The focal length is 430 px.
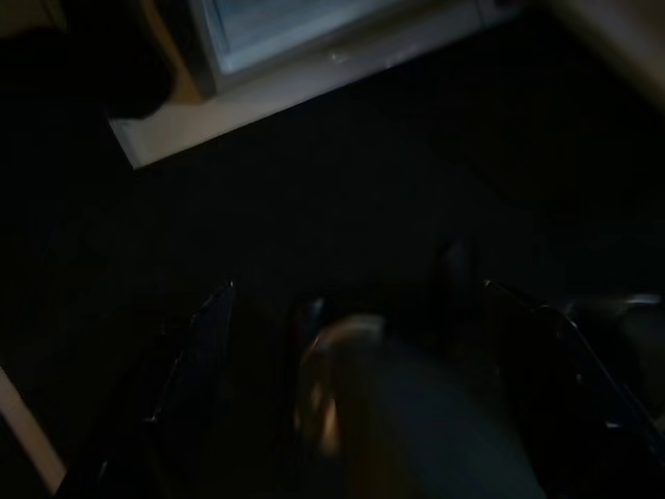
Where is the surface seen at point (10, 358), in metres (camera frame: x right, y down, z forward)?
(-0.444, 0.154, 0.575)

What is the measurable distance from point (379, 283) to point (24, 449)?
50.6cm

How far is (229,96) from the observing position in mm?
611

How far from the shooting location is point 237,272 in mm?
616

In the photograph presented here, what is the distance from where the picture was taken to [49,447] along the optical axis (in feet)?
1.706

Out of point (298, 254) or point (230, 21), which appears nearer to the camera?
point (230, 21)

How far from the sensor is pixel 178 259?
0.610 m

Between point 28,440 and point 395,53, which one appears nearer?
point 28,440

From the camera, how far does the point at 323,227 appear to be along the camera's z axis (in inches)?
25.31

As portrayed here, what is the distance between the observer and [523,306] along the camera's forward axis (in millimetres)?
89

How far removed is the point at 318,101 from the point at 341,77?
52 millimetres

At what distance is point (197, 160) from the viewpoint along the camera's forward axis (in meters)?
0.611

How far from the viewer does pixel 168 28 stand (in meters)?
0.515

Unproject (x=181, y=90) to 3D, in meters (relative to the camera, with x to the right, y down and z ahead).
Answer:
(-0.218, -0.219, 0.598)

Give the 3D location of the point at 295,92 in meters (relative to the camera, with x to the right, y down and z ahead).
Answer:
(-0.059, -0.229, 0.630)

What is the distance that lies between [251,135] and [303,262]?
7.95 inches

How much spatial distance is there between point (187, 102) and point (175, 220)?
6.68 inches

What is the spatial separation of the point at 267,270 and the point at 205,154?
0.628ft

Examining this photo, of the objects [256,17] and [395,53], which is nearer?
[256,17]

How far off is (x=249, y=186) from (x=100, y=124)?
0.717 ft

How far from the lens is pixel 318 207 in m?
0.643
